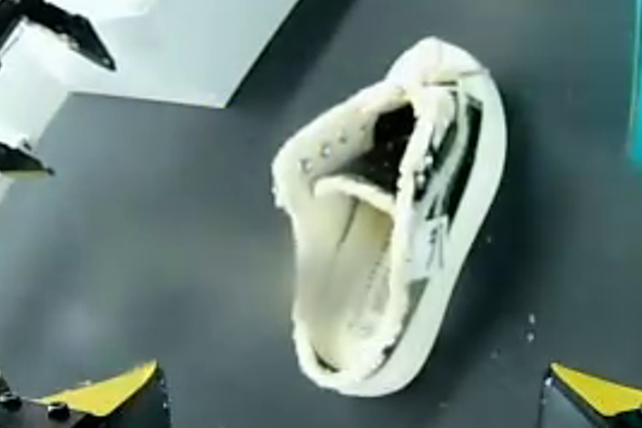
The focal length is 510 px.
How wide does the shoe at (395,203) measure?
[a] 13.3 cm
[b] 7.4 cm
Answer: [a] 13.3 cm
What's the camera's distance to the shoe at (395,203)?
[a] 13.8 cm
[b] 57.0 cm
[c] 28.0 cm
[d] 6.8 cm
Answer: [c] 28.0 cm
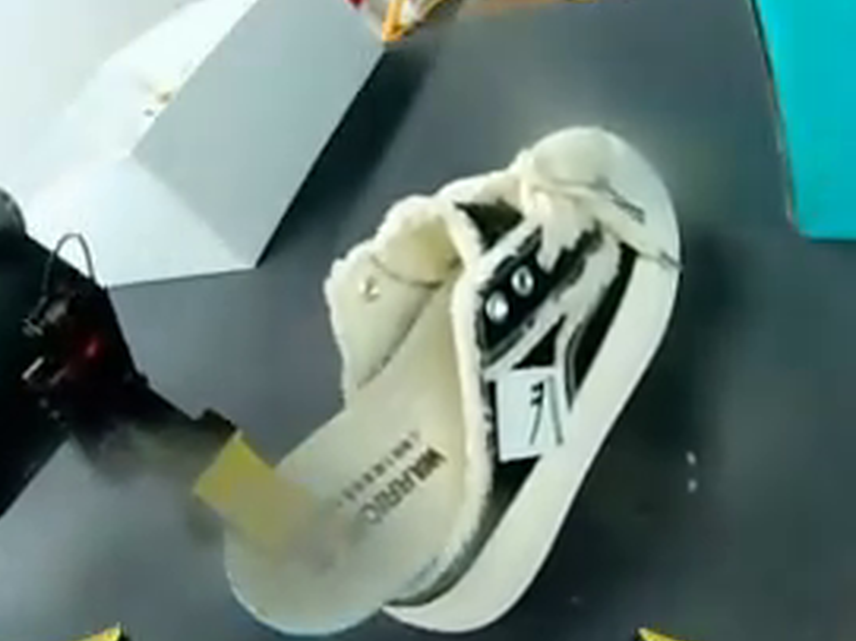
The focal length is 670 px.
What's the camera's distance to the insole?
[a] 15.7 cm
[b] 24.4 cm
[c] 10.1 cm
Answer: [b] 24.4 cm
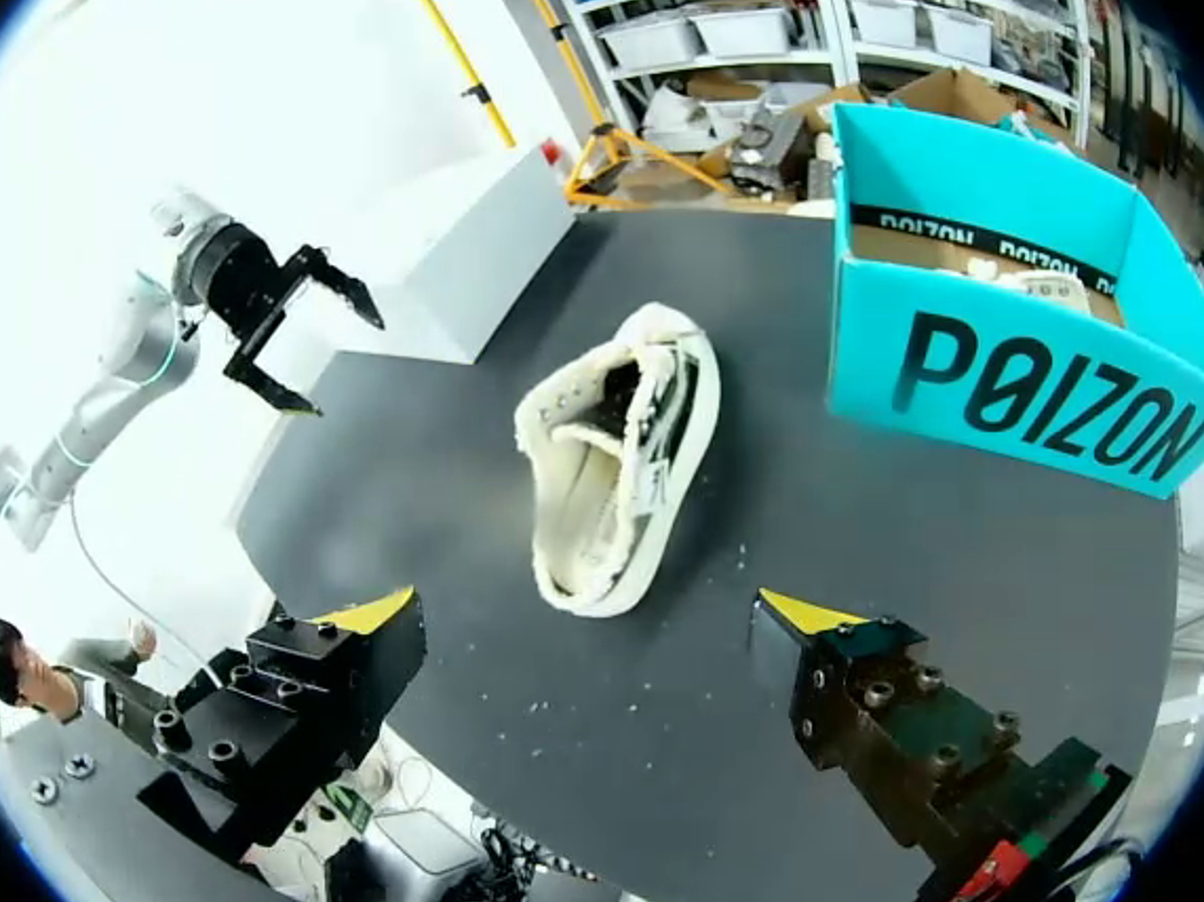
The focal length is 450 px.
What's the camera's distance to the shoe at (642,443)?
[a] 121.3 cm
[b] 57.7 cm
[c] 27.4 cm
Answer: [c] 27.4 cm
